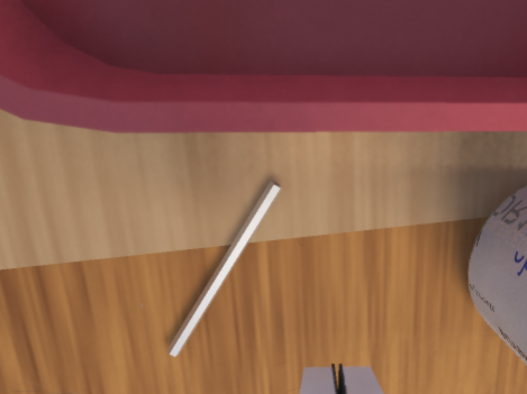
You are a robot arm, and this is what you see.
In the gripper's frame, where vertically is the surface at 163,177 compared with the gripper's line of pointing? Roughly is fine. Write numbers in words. Three centimetres up
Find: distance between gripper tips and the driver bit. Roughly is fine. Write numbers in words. Six centimetres
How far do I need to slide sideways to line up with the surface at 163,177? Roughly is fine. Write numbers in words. Five centimetres left
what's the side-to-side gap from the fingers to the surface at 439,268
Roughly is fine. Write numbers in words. Four centimetres right
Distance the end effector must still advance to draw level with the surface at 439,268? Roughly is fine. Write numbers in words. Seven centimetres
